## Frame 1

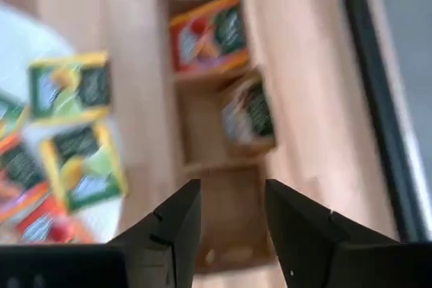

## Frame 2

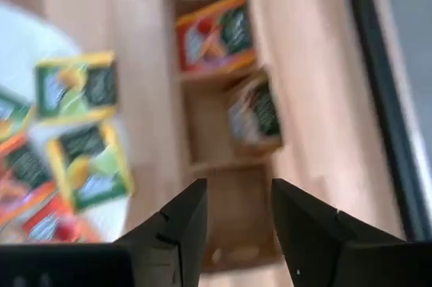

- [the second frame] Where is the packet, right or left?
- left
